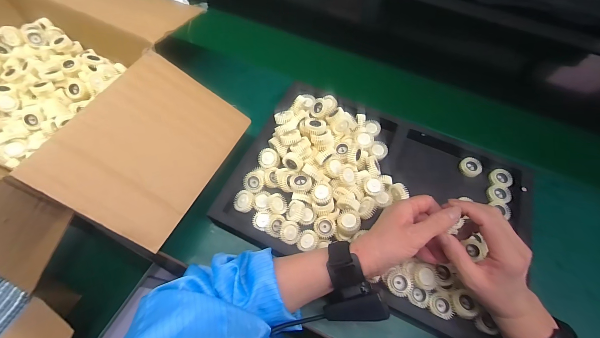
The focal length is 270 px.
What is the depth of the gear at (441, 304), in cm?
33.7
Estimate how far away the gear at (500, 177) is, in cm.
40.6
